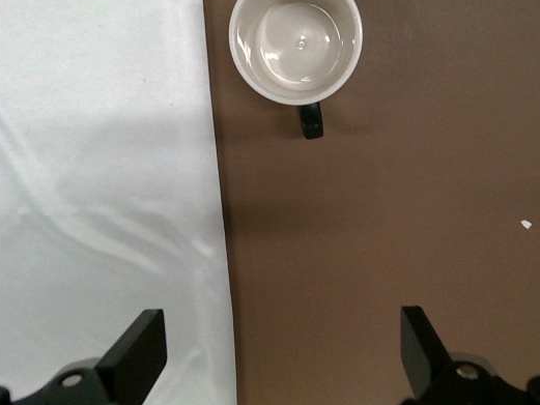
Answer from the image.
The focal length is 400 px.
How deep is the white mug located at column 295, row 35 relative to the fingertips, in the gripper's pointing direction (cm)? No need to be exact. Something like 22 cm.
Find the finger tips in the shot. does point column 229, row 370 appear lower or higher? In the shot, point column 229, row 370 appears lower than the finger tips.
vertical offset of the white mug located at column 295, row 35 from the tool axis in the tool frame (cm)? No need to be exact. It's 15 cm up in the gripper's frame.
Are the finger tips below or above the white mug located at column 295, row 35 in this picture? In the picture, the finger tips are below the white mug located at column 295, row 35.
